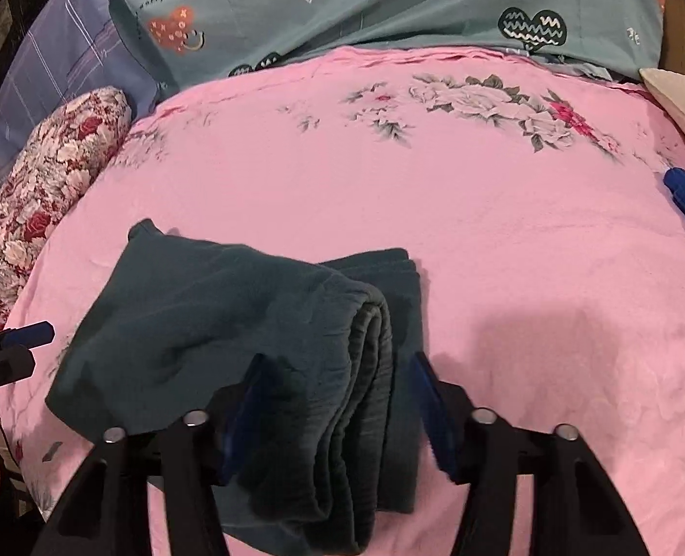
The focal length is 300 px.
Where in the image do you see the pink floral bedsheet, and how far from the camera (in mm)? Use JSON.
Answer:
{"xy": [515, 219], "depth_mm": 185}

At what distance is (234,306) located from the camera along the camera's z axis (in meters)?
0.146

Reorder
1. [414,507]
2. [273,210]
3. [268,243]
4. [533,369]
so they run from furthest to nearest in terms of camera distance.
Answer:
[273,210]
[268,243]
[533,369]
[414,507]

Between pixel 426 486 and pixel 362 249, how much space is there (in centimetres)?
14.6

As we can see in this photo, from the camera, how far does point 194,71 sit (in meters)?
0.557

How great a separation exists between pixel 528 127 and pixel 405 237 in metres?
0.222

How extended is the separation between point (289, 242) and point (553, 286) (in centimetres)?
18.3

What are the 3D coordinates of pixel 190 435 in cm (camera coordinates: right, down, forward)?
(-4.1, 4.3, 6.6)

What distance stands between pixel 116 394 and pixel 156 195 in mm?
284

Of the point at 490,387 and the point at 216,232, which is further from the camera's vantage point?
the point at 216,232

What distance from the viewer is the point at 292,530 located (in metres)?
0.087

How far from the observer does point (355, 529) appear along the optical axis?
3.59 inches

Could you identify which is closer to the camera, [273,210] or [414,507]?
[414,507]

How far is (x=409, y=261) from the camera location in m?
0.163

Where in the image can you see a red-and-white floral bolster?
(38, 185)

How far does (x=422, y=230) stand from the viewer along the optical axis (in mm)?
196

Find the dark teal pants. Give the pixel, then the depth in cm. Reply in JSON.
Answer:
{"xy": [229, 335], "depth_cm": 14.3}

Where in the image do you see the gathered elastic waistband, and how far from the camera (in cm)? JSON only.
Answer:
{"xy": [370, 389], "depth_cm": 12.1}

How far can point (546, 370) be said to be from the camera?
0.123 m

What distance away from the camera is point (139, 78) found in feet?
1.659

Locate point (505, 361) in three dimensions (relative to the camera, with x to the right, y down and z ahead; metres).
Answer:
(0.083, 0.042, 0.133)
